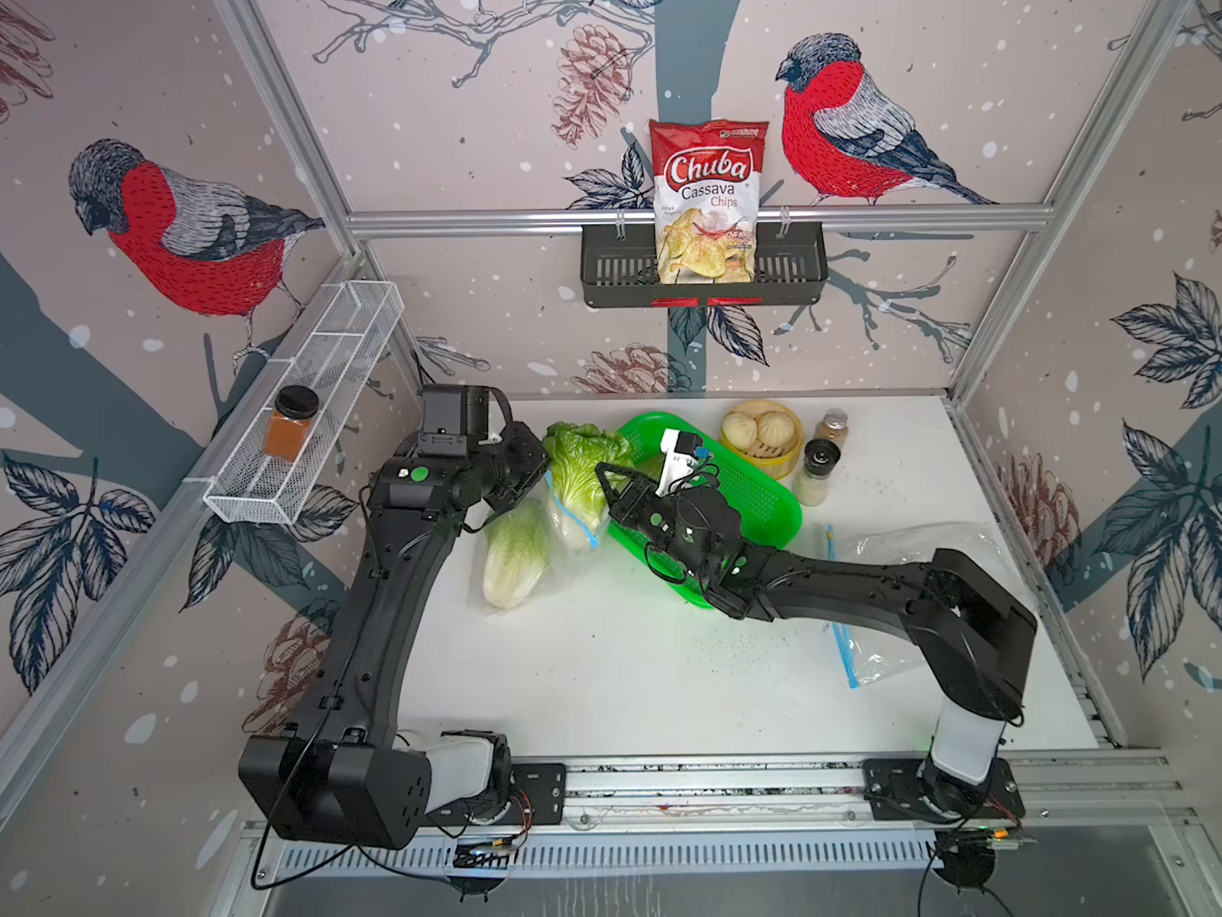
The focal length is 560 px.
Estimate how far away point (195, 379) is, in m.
0.695
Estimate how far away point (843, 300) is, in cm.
112.5
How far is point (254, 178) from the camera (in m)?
0.780
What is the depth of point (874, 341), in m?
1.209
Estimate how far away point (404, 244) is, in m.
1.007
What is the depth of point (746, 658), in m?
0.870
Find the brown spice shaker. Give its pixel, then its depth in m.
(834, 427), 1.040 m
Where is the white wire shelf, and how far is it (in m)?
(329, 350), 0.872 m
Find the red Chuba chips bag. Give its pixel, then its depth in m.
(708, 176), 0.862 m
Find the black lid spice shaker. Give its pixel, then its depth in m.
(822, 454), 0.984 m
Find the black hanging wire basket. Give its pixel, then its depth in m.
(619, 262), 0.966 m
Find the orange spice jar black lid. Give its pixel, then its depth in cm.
(291, 420), 66.5 cm
